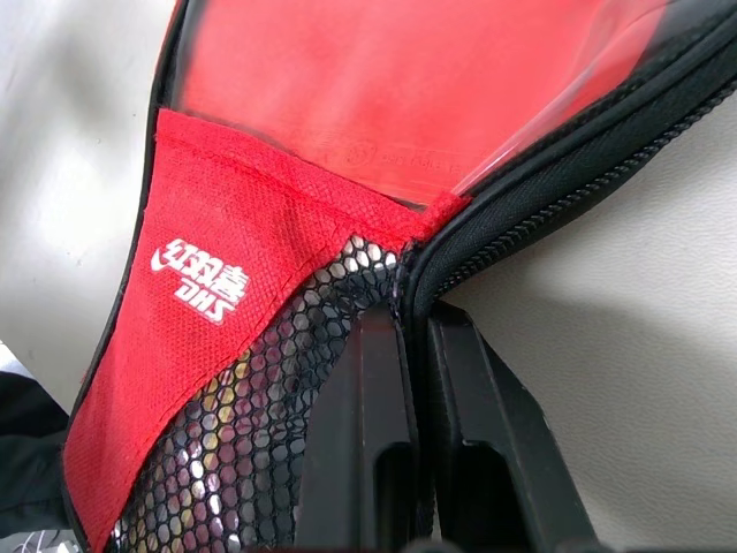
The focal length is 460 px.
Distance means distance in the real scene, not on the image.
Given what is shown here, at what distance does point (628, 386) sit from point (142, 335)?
120 mm

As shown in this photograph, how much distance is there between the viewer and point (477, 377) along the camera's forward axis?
0.068 meters

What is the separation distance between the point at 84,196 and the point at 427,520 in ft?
0.666

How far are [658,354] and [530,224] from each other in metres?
0.038

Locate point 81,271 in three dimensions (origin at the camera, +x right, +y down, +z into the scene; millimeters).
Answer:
(-120, -2, 193)

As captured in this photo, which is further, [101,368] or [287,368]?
[101,368]

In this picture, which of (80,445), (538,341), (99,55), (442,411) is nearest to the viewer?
(442,411)

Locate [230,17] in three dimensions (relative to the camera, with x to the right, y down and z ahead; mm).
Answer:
(-42, -82, 144)

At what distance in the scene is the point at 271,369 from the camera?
10.0 centimetres

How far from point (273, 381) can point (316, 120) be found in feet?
0.224

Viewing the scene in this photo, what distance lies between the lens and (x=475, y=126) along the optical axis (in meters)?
0.100

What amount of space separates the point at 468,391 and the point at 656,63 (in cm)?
5.7

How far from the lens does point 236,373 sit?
4.00 inches

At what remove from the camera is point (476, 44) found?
0.332 ft

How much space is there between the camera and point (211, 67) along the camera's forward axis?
0.473 feet

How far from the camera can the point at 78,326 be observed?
0.615 feet

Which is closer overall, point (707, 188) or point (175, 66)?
point (707, 188)

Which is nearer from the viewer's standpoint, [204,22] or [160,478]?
[160,478]

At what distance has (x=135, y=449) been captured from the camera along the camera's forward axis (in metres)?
0.111

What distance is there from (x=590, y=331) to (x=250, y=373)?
0.073 meters

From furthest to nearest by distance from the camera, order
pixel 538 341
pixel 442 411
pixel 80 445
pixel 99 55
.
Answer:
pixel 99 55
pixel 80 445
pixel 538 341
pixel 442 411

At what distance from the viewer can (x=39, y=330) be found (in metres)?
0.199

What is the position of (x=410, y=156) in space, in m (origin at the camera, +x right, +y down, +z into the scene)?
(0.011, -0.028, 0.107)
